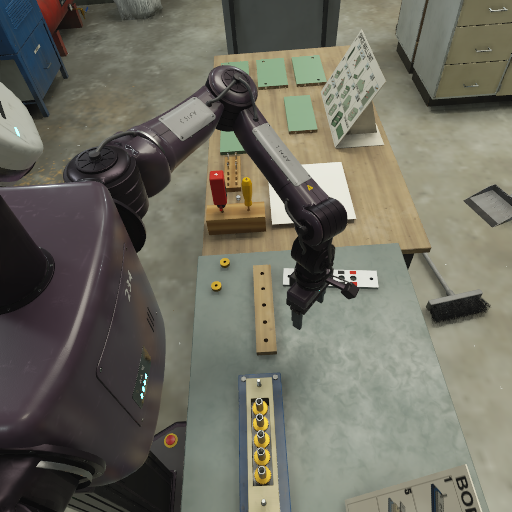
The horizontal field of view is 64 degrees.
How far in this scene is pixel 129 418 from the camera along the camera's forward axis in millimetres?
458

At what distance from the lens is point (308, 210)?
0.704 m

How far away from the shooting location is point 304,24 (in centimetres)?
290.5

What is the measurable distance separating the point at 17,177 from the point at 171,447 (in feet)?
4.441

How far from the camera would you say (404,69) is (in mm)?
3467

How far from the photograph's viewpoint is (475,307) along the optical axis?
6.343ft

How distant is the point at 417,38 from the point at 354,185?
239.2 centimetres

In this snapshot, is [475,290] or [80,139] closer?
[475,290]

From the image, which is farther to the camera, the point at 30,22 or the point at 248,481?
the point at 30,22

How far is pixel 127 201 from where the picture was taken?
0.574m

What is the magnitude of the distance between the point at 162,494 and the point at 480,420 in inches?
49.94

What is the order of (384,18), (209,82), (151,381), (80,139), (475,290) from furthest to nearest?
(384,18), (80,139), (475,290), (209,82), (151,381)

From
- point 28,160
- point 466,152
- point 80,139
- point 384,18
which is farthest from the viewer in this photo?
point 384,18

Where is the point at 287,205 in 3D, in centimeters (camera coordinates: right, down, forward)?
(5.5, -8.8, 72.2)

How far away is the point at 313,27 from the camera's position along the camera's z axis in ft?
9.597

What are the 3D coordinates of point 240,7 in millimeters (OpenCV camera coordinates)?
(-105, -1681, 2792)

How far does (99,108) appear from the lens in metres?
3.365

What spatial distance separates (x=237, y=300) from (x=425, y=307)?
1255 millimetres

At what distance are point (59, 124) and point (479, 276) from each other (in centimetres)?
313.7

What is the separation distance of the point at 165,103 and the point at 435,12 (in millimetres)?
2080

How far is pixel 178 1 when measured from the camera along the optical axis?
473.7 centimetres

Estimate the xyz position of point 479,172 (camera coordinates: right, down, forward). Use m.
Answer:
(1.412, -0.528, 2.607)

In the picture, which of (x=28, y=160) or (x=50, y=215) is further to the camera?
(x=50, y=215)
